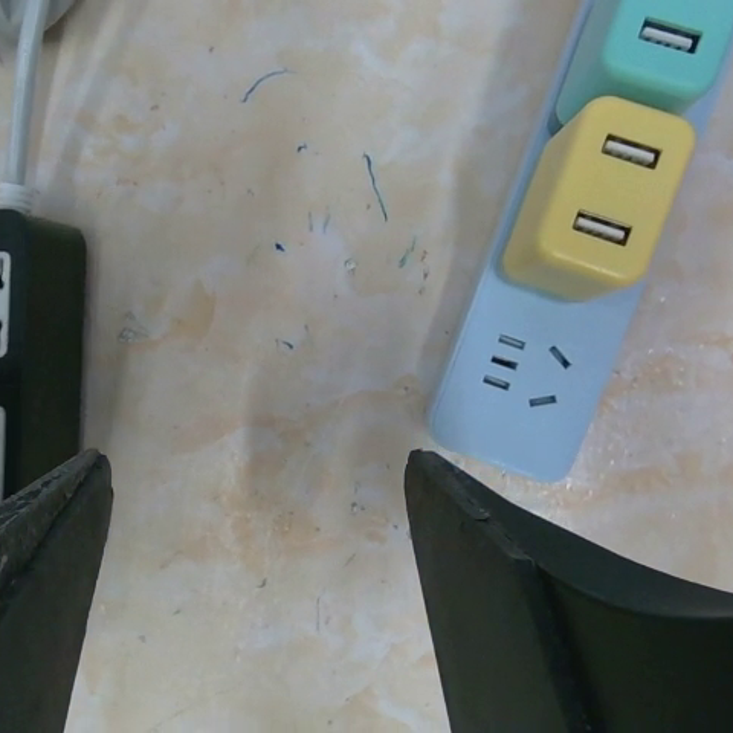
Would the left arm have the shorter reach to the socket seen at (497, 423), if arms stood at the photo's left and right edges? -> no
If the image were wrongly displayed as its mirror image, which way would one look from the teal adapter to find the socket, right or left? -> right
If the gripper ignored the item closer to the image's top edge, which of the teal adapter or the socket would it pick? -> the socket
